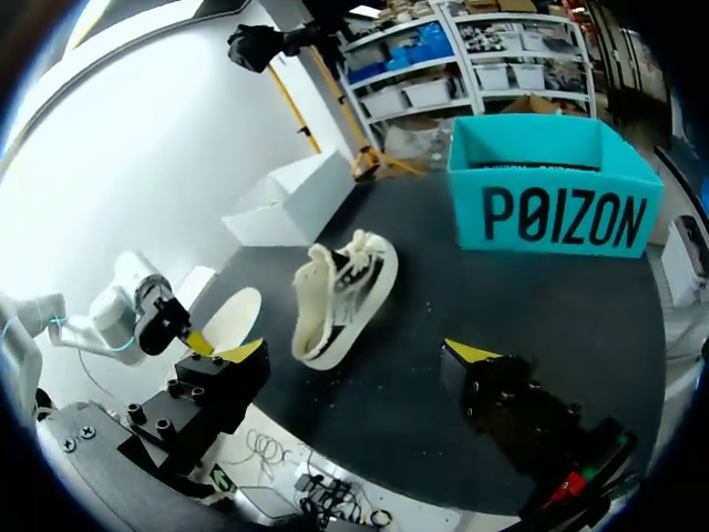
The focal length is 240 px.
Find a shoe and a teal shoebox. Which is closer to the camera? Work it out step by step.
Shoe: pixel (339, 290), depth ≈ 33.1 cm
Teal shoebox: pixel (554, 204), depth ≈ 23.5 cm
Compare the depths: 23.5 < 33.1
Closer: teal shoebox
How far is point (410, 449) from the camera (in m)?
0.212
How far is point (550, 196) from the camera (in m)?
0.232
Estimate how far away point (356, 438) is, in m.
0.247
